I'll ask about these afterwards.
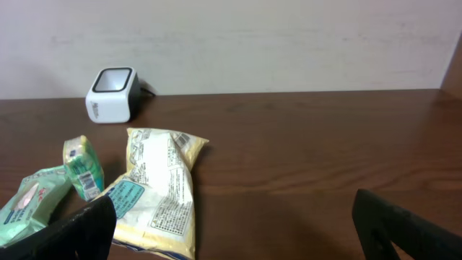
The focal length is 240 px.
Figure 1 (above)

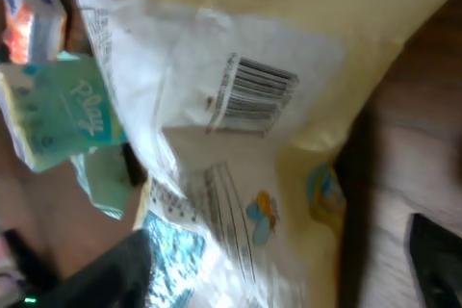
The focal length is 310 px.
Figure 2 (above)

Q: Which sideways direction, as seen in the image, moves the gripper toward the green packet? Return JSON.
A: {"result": "left"}
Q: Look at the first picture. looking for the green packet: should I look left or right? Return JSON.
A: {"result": "left"}
